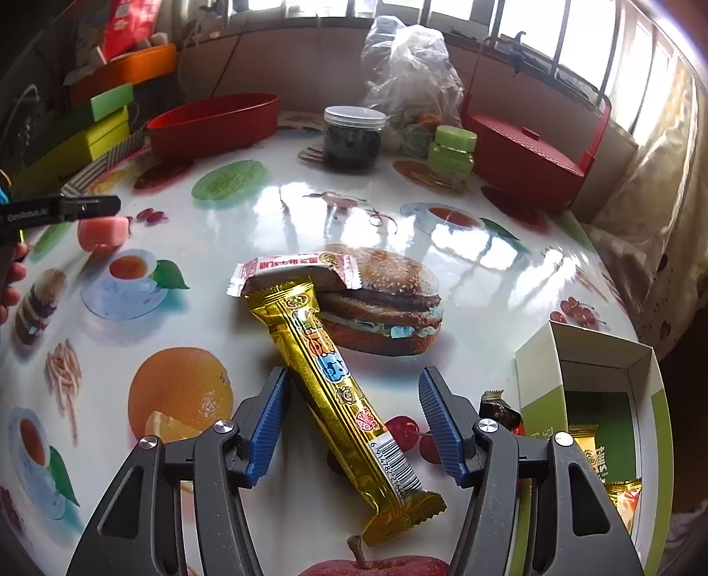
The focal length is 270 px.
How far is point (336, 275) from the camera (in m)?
0.152
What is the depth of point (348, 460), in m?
0.090
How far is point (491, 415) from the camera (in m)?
0.102
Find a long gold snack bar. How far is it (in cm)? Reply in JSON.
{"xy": [377, 468], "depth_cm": 8.4}
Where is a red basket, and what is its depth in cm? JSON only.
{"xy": [210, 126], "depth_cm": 25.1}
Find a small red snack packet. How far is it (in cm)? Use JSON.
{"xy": [330, 270], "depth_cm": 15.0}
